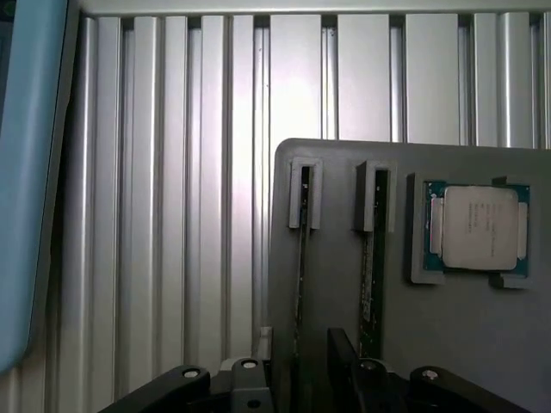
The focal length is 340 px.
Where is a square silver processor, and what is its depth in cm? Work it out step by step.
Position in the image: (478, 228)
Endpoints: (479, 269), (482, 186)
Size in pixels = √((482 - 479)² + (269 - 186)²) = 83 px
Physical size ≈ 4.3 cm
Distance = focal length × physical size / size in pixels = 340 × 4.3 / 83 = 17.6 cm
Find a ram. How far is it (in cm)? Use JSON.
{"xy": [301, 275], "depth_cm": 17.6}
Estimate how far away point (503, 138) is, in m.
0.192
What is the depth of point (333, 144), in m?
0.189
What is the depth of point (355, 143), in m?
0.189
